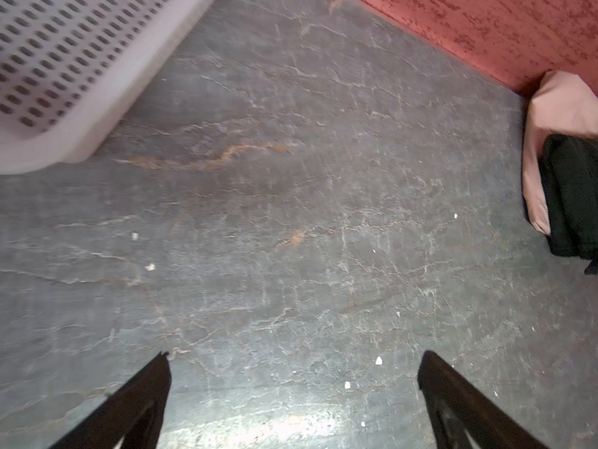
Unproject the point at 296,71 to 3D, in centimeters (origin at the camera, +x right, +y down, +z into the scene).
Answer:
(-0.4, -18.1, 31.9)

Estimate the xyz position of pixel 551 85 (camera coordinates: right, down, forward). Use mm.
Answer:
(486, -251, 492)

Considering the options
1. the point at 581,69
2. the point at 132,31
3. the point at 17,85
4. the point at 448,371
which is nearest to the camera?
the point at 448,371

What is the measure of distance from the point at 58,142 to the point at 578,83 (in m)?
0.771

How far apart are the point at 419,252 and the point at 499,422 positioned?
316mm

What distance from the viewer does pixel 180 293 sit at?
0.230 m

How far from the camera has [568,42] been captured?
1.492 ft

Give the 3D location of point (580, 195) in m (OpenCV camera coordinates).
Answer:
(0.473, -0.046, 0.431)

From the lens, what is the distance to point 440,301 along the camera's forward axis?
0.357 m

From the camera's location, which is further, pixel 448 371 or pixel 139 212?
pixel 139 212

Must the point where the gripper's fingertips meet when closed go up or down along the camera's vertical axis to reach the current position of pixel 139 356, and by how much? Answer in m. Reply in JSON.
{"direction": "down", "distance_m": 0.053}

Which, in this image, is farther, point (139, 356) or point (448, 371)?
point (139, 356)

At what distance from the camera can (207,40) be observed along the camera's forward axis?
10.94 inches

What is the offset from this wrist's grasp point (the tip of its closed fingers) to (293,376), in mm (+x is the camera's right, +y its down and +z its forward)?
(-4, 95, 165)

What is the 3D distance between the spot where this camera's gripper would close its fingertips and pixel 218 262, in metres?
0.172

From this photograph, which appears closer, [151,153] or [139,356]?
[139,356]

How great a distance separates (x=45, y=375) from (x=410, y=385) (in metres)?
0.361

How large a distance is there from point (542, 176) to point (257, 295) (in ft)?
1.805

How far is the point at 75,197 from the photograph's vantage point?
0.209 m

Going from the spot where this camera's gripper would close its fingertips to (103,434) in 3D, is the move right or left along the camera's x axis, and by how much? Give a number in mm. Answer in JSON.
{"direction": "left", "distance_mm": 46}

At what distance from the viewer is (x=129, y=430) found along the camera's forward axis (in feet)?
0.238

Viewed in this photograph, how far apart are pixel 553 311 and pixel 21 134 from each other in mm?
763

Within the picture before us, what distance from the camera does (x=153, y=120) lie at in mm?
242

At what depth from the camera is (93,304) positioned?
203 mm

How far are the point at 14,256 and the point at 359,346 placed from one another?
326 millimetres

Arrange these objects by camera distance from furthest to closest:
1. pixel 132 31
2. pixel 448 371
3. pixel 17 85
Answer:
pixel 132 31, pixel 17 85, pixel 448 371

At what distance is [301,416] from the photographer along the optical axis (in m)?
0.256
